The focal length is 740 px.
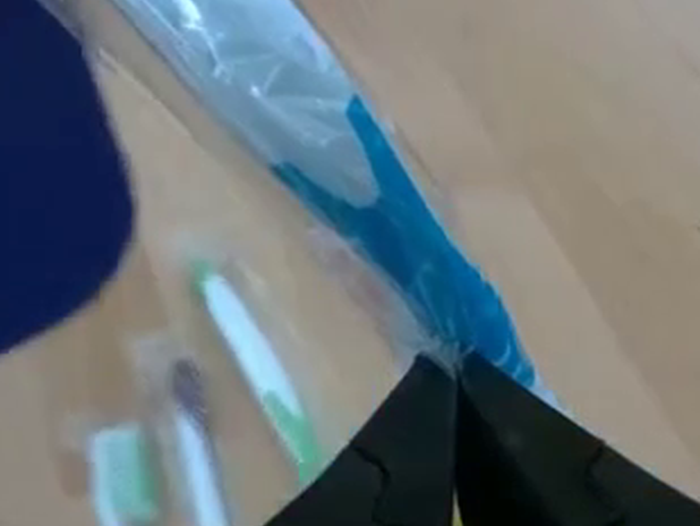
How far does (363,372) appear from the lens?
0.801 feet

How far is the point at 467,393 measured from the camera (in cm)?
9.0

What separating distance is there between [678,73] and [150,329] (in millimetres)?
233

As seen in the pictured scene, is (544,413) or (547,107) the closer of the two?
(544,413)

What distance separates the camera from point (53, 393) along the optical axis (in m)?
0.245

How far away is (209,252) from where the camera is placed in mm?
268

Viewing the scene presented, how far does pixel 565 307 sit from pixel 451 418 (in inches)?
7.19

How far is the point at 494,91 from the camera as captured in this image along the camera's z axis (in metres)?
0.298

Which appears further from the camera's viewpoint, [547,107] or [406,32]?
[406,32]

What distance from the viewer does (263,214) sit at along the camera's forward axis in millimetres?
275

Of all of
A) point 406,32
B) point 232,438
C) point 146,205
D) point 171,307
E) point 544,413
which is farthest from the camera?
point 406,32

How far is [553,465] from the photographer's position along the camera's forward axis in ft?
0.227

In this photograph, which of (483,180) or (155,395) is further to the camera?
(483,180)

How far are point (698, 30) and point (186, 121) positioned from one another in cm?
22.1

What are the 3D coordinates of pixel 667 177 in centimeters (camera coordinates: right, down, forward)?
(12.2, -3.3, 27.5)

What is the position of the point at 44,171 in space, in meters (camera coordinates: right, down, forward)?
(-0.118, -0.035, 0.286)

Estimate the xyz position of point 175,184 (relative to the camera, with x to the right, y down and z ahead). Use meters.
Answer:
(-0.066, -0.030, 0.283)

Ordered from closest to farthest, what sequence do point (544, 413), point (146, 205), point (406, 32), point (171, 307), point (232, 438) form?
point (544, 413)
point (232, 438)
point (171, 307)
point (146, 205)
point (406, 32)

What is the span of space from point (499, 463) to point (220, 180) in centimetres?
22.2

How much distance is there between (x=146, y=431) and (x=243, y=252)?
2.77 inches

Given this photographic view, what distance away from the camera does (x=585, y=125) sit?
28.8cm

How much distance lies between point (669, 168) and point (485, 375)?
21.6cm

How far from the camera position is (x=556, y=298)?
0.254 m
